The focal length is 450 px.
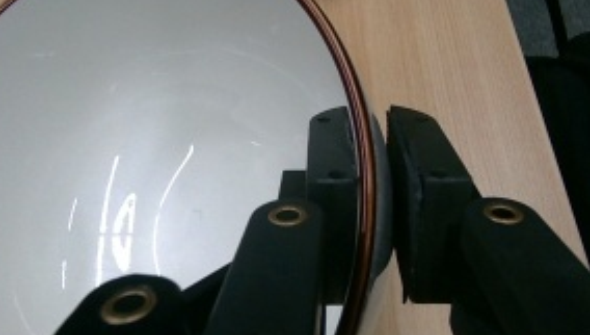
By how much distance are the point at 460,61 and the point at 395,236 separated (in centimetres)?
17.3

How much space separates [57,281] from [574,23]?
1.153 m

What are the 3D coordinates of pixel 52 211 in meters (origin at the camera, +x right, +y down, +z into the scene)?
(-0.090, 0.016, 0.178)

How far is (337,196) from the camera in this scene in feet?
0.269

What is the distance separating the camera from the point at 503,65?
227 mm

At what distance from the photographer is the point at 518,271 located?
0.060 meters

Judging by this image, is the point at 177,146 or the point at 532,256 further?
the point at 177,146

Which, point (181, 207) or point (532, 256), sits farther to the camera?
point (181, 207)

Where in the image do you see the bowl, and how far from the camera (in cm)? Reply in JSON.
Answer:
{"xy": [113, 171], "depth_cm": 18.2}

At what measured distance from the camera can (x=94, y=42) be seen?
0.167 m

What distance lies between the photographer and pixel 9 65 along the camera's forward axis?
0.542 ft

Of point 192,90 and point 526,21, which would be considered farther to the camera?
point 526,21

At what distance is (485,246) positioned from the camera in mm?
65

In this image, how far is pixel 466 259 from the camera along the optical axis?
7.1 cm

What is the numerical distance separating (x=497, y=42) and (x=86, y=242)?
0.219 metres

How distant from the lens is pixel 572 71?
0.312 m

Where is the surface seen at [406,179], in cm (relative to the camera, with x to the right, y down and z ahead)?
(2.2, 0.2, 8.7)

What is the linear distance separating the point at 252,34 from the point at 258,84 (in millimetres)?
19
